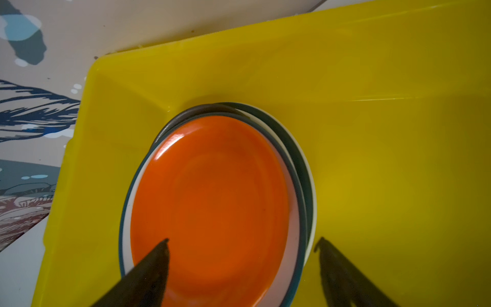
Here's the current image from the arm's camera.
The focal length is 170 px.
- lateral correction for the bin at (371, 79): right
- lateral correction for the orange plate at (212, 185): left
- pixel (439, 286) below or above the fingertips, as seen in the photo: below
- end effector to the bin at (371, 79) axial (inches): 3.4
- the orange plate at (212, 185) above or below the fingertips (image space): above
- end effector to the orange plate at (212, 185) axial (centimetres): 6.4
